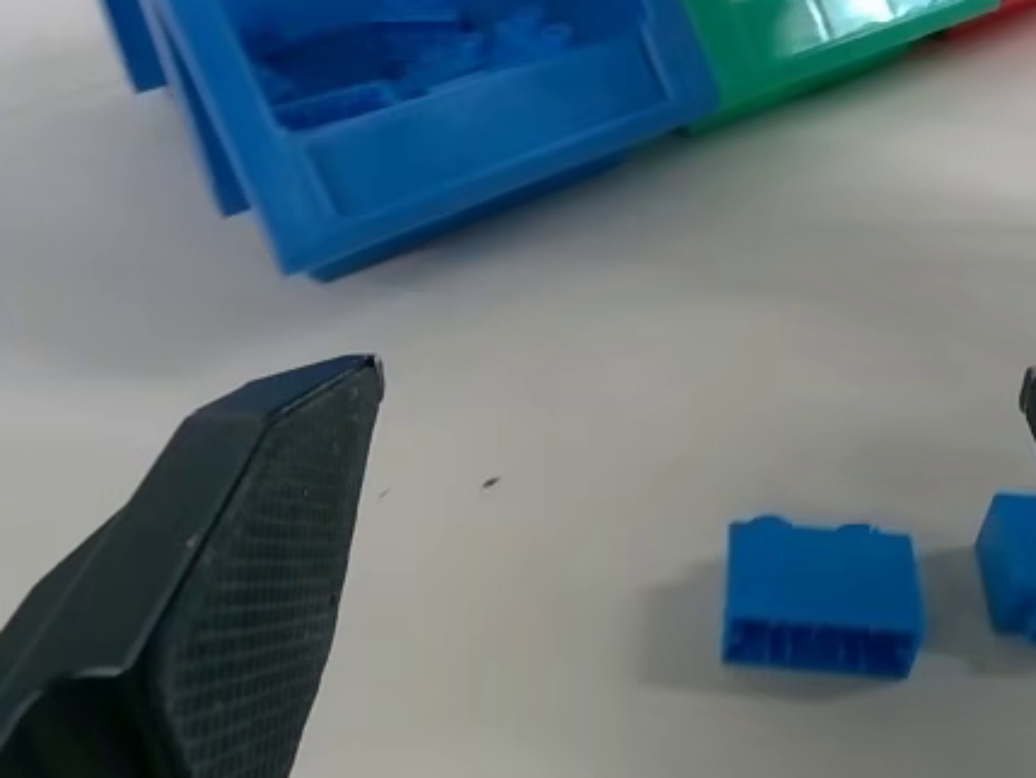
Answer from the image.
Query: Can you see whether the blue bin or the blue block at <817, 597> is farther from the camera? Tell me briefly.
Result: The blue bin is deeper.
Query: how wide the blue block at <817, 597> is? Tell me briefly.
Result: Around 3 cm, I'd say.
